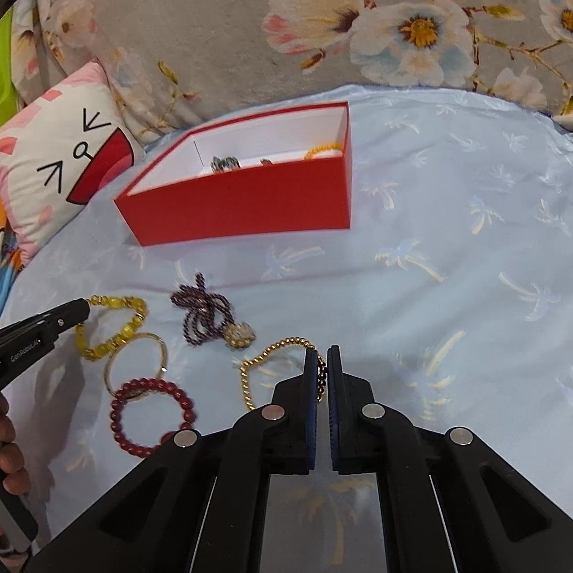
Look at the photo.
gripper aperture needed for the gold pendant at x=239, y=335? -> Something like 1.8 centimetres.
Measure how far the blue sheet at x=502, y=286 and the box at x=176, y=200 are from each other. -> That's roughly 26.8 centimetres.
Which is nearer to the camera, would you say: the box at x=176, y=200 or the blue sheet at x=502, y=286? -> The blue sheet is the nearer one.
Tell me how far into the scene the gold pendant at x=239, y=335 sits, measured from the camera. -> Looks like 16.8 centimetres.
